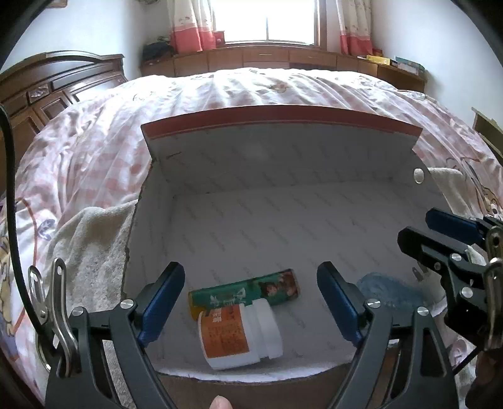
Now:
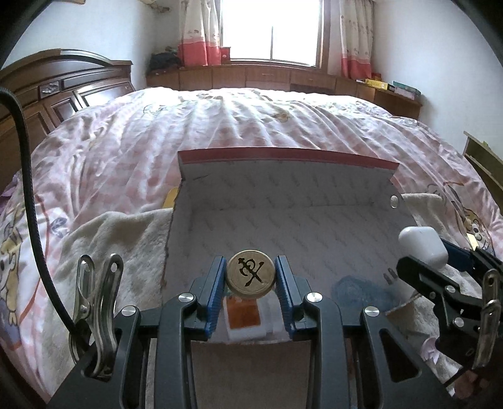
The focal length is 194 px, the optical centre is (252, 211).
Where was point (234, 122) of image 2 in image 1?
[225, 96]
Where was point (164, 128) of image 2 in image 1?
[150, 111]
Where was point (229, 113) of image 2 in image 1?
[219, 87]
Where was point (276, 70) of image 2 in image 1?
[274, 50]
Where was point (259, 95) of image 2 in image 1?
[257, 72]
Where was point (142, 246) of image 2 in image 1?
[118, 244]
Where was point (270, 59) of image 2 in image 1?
[267, 39]
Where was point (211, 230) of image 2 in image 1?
[194, 219]
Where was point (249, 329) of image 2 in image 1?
[235, 356]
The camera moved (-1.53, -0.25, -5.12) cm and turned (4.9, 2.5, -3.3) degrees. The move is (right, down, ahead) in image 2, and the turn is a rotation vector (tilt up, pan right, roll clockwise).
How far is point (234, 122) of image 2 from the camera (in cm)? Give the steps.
Same point in image 1: (225, 96)
Lens distortion: too large to triangulate
Depth by eye ≈ 38.9 cm
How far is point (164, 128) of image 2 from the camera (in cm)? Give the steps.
Same point in image 1: (150, 111)
Lens distortion: too large to triangulate
Depth by eye ≈ 39.6 cm
